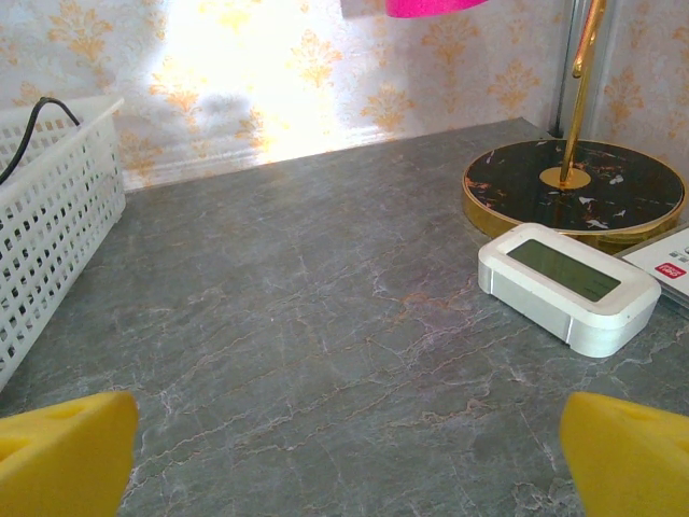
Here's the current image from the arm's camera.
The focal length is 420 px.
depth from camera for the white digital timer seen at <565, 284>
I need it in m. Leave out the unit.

0.226

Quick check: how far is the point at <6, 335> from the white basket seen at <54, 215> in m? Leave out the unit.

0.087

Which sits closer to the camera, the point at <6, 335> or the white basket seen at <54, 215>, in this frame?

point at <6, 335>

